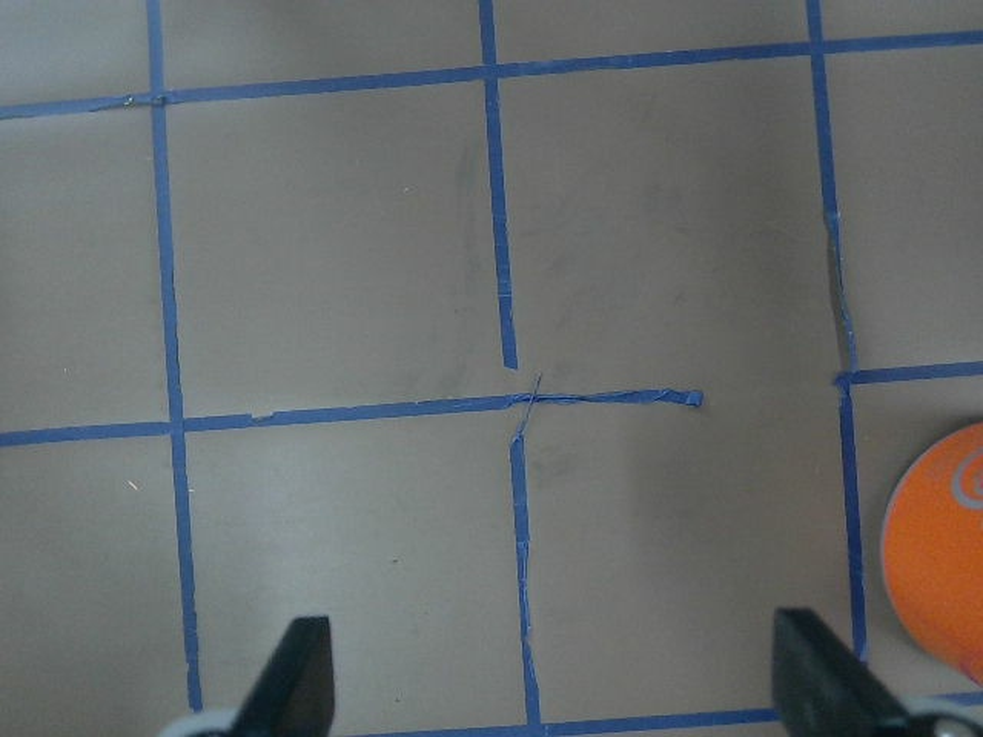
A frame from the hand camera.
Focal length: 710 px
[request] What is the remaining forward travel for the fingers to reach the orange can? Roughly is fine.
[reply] 29 centimetres
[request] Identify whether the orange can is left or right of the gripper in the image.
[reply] right
